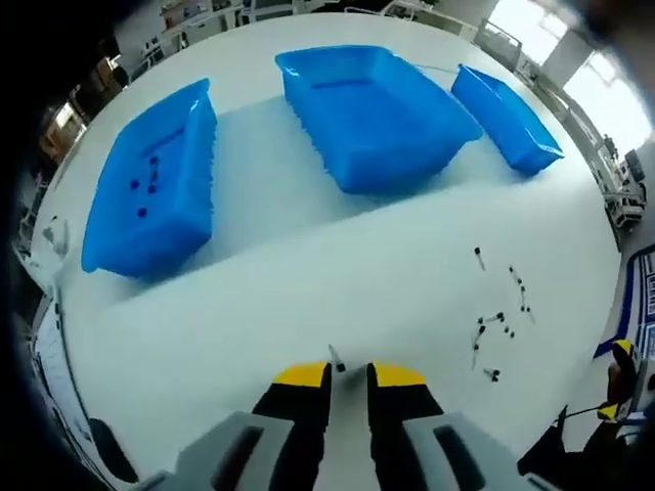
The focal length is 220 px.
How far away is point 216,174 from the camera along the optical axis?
147 millimetres

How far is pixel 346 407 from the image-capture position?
119 millimetres

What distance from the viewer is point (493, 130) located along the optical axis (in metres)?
0.18

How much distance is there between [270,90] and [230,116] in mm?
57

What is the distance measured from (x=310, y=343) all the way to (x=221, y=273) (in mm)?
76

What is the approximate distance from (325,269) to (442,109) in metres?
0.17

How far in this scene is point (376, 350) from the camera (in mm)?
129

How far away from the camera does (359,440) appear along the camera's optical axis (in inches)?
4.45

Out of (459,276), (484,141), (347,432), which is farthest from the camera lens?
(484,141)

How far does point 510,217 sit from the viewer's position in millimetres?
164

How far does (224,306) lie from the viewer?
0.414 ft

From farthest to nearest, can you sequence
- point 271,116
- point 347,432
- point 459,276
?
point 271,116 > point 459,276 > point 347,432

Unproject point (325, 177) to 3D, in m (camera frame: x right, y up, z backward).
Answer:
(-0.013, 0.066, -0.152)

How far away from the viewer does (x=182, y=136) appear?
0.15 m

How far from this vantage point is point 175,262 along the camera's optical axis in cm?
12.8

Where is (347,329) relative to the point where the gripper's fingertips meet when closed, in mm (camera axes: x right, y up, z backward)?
(5, 11, -6)

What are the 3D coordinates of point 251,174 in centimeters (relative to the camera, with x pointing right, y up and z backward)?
(-7.3, 7.2, -14.9)

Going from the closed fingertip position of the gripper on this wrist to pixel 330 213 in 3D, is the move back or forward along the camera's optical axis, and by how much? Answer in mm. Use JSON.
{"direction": "forward", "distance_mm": 22}

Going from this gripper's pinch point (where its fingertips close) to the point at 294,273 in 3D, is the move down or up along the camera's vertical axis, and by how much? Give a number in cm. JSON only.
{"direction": "up", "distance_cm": 4.5}

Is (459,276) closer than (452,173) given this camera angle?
Yes

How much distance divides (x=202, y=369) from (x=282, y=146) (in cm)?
18.4

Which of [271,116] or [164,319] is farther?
[271,116]

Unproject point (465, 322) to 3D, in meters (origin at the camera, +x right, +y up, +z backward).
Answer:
(0.090, -0.042, -0.137)

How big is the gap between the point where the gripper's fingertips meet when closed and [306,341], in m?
0.02

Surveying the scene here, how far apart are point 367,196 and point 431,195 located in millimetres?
54

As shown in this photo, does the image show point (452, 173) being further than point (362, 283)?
Yes

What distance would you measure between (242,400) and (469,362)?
6.49 inches
